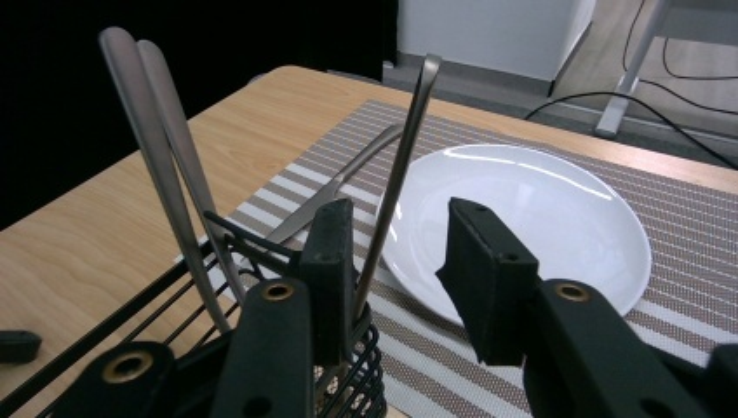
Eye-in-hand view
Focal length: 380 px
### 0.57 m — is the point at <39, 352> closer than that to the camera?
Yes

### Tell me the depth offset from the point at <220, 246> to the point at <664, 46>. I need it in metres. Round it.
1.7

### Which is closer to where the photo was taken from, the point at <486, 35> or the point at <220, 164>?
point at <220, 164>

